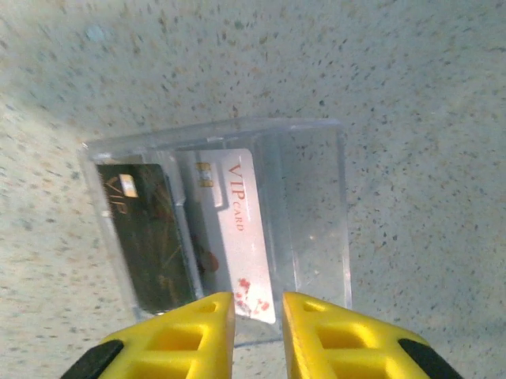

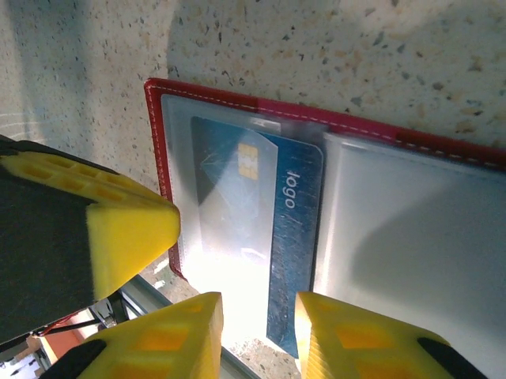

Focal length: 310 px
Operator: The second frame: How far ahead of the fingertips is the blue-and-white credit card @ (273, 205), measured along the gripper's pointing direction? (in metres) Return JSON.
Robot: {"answer_m": 0.025}
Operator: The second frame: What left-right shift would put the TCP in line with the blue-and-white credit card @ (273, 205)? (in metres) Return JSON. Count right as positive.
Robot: {"right_m": 0.005}
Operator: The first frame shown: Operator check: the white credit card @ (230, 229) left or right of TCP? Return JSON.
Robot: {"answer": "left"}
